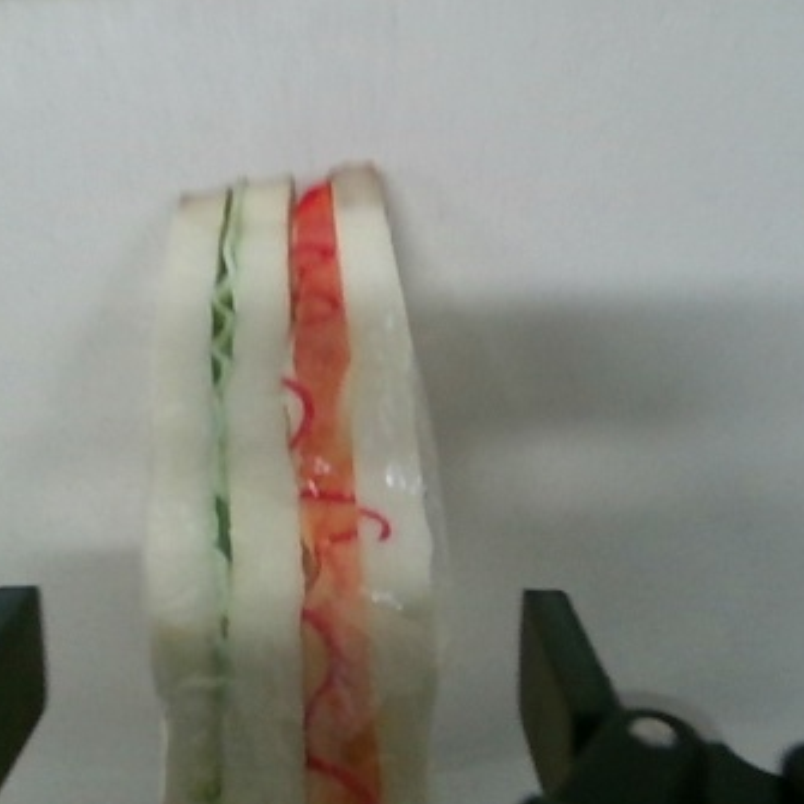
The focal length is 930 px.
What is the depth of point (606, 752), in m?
0.105
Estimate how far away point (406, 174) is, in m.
0.212
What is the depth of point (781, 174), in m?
0.213
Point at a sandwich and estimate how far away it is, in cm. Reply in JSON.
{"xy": [291, 522], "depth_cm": 15.2}
